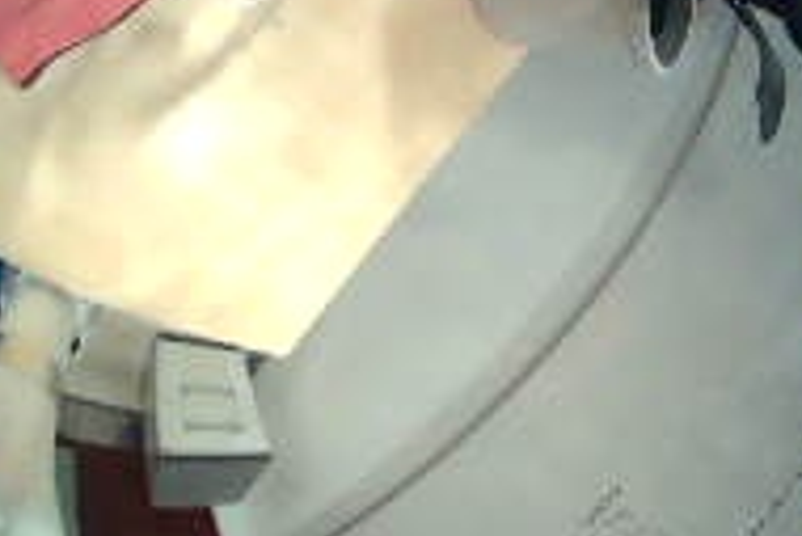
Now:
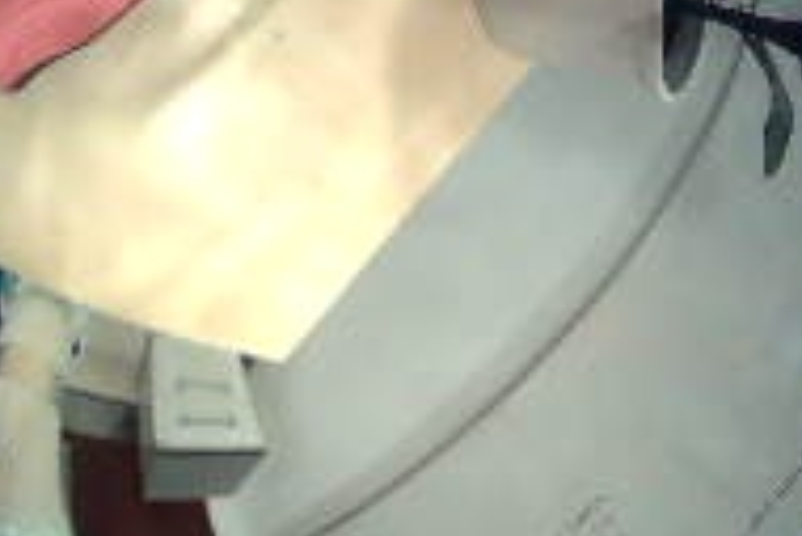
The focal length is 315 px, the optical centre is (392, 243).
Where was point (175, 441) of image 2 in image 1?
[179, 446]
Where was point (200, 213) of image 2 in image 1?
[202, 201]
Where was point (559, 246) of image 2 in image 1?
[561, 240]
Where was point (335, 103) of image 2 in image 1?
[334, 92]
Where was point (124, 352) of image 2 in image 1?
[128, 358]
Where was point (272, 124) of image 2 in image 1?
[273, 113]
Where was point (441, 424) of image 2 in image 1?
[447, 422]
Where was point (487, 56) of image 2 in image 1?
[482, 43]
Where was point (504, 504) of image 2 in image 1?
[514, 502]
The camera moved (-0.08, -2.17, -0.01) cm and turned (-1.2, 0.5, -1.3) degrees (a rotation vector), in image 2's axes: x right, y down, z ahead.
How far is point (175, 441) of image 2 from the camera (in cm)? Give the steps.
Same point in image 1: (179, 446)
Lens distortion: too large to triangulate
Depth by eye ≈ 76.1 cm
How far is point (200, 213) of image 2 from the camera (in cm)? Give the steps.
Same point in image 1: (202, 201)
Lens distortion: too large to triangulate
Depth by eye ≈ 28.7 cm
